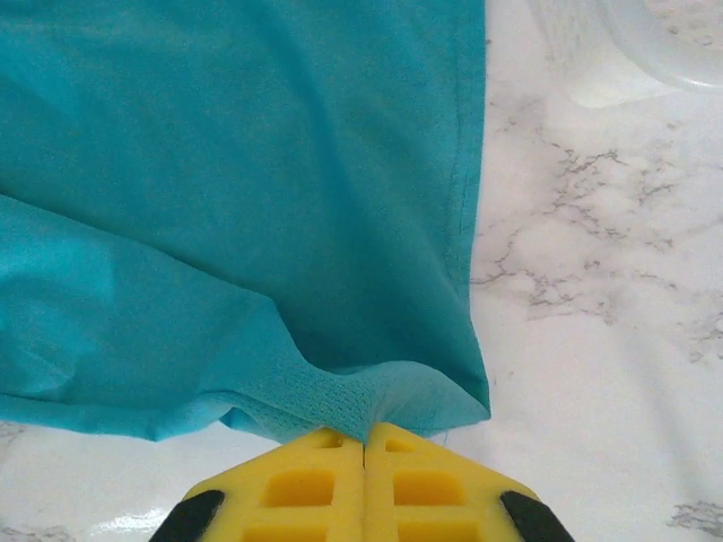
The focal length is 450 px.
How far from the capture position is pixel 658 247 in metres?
0.236

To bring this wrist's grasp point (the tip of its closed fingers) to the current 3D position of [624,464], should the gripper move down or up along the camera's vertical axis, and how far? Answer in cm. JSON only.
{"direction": "down", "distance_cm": 6.2}

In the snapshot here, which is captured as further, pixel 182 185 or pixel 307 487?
pixel 182 185

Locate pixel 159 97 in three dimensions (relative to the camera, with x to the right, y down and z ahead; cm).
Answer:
(-10.8, -9.5, 23.7)

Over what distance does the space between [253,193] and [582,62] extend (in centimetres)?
16.9

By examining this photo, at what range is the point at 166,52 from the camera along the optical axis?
0.777 feet

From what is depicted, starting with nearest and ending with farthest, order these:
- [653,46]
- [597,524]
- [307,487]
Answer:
[307,487] < [653,46] < [597,524]

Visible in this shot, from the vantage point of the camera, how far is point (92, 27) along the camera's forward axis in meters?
0.237

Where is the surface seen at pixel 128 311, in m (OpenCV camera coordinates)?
(-0.118, 0.018, 0.224)

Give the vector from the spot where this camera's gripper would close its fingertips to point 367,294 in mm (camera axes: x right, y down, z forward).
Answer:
(3, -26, 133)

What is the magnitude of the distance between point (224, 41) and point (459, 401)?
8.70 inches

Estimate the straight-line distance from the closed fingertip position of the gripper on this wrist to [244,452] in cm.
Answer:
15.9

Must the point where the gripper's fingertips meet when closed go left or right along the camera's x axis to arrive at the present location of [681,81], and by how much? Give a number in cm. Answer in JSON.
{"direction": "right", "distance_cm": 9.8}

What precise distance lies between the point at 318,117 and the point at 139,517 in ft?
0.745

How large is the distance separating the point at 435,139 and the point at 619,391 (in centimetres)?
16.4

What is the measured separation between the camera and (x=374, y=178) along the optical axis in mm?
227

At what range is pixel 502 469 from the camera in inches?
8.99

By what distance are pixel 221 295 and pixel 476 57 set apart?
0.613 ft

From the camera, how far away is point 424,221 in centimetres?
23.0

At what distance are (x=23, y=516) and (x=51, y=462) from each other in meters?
0.030

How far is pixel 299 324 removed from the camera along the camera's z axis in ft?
0.741

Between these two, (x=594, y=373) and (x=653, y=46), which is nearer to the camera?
(x=653, y=46)

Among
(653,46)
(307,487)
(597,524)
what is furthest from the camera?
(597,524)

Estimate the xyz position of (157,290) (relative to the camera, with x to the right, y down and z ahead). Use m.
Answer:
(-0.104, 0.008, 0.225)

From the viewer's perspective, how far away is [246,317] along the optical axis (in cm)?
22.2

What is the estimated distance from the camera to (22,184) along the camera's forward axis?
0.235 meters
